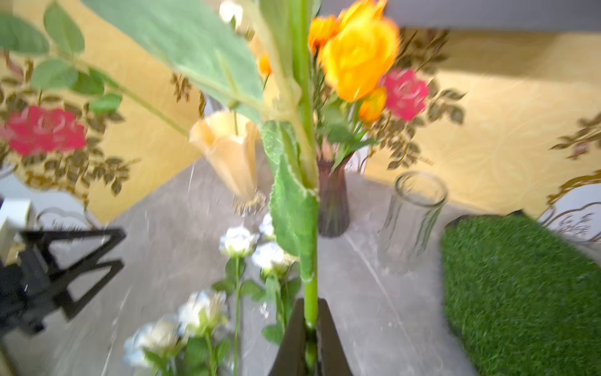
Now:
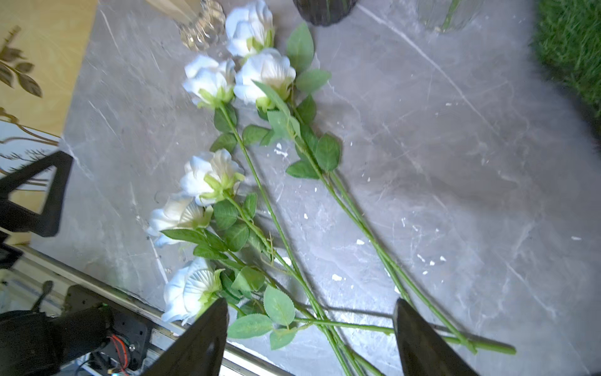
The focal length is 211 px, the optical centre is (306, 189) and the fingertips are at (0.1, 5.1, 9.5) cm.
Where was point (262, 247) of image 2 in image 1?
out of view
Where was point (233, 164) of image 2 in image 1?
[224, 307]
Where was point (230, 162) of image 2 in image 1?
[223, 304]
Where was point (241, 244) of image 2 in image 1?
out of view
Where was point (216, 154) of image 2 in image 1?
[217, 294]
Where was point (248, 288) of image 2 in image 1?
out of view
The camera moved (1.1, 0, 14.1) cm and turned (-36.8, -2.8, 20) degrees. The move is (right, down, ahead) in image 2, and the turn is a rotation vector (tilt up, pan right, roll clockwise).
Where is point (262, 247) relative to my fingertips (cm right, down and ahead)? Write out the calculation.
Same point in image 1: out of view, so can't triangulate
Depth ≈ 28.0 cm
Right of the camera ≈ -5.9 cm
Down from the camera ≈ 7.2 cm
Offset = (right, down, depth) − fingertips = (-5.9, 7.2, 28.0) − (0.1, 5.1, 9.5) = (-6.0, 2.1, 18.5) cm
Between the fingers? no
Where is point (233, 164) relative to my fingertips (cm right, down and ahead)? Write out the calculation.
Same point in image 1: (224, 307)
Lens distortion: small, but non-square pixels can throw off triangulation
Depth ≈ 32.4 cm
Right of the camera ≈ -11.3 cm
Down from the camera ≈ -3.5 cm
Offset = (right, down, depth) − fingertips = (-11.3, -3.5, 32.4) − (0.1, 5.1, 9.5) = (-11.4, -8.6, 22.9) cm
Between the fingers? no
